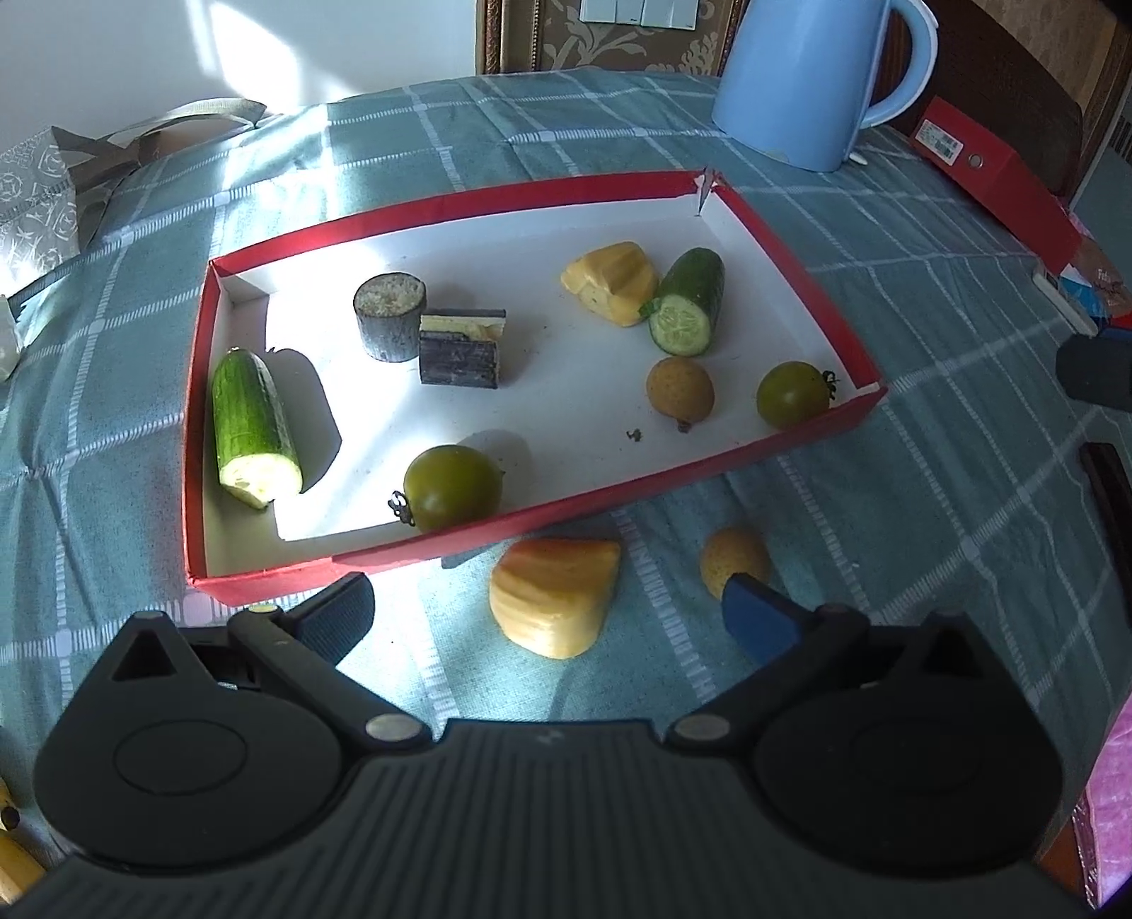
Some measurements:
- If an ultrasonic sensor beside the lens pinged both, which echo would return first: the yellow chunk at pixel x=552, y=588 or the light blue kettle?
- The yellow chunk.
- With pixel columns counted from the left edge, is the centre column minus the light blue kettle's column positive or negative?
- Negative.
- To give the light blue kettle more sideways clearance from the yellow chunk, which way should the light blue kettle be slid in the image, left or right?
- Right.
